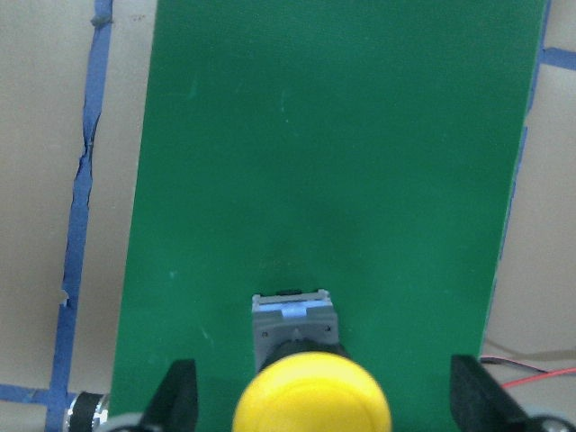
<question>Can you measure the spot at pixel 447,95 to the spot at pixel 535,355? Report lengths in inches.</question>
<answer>7.2 inches.</answer>
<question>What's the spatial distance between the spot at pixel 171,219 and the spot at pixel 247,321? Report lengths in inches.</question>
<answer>2.0 inches.</answer>
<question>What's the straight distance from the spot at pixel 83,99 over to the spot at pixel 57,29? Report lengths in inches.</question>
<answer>1.5 inches.</answer>
